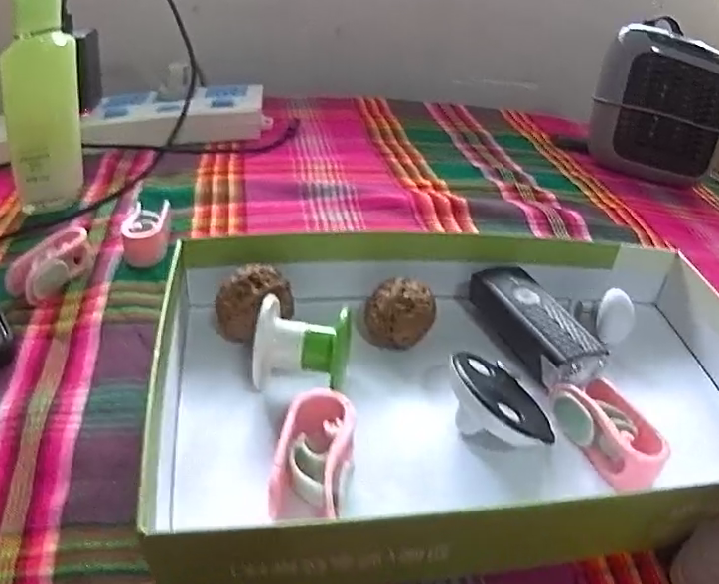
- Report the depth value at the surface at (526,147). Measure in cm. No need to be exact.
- 50 cm
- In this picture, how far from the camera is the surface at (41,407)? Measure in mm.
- 210 mm
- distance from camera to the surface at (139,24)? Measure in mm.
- 560 mm
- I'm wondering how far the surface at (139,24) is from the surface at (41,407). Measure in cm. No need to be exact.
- 49 cm
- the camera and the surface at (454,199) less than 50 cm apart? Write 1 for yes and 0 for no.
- 1
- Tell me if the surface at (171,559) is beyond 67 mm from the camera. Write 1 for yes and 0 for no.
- 1
